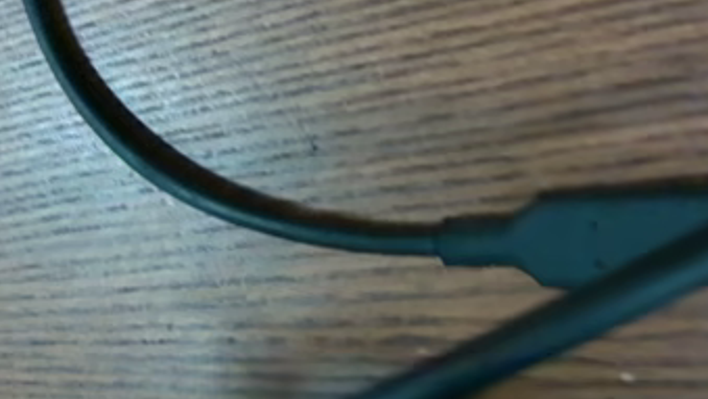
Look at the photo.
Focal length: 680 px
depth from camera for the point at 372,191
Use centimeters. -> The point at 372,191 is at a depth of 10.1 centimeters.
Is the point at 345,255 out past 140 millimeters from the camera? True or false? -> False
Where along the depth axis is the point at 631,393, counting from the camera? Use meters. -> In this image, the depth of the point at 631,393 is roughly 0.094 meters.
